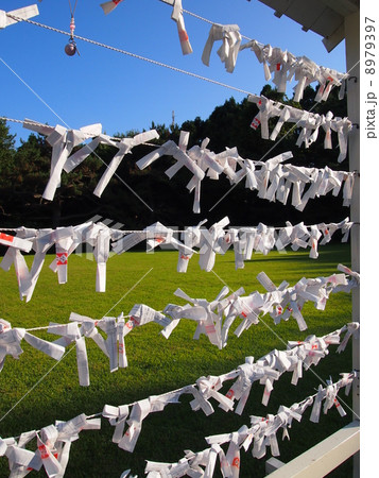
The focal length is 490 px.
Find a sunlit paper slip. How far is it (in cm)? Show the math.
Location: (61, 148)
Edge pixels: (42, 197), (67, 129)
Size in pixels = √((67 − 42)² + (197 − 129)²) = 72 px
Actual size ≈ 9.0 cm
Depth = focal length × actual size / size in pixels = 490 × 9.0 / 72 = 61.2 cm
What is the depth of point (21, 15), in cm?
58.9
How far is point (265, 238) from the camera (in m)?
0.832
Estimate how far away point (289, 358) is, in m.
0.887
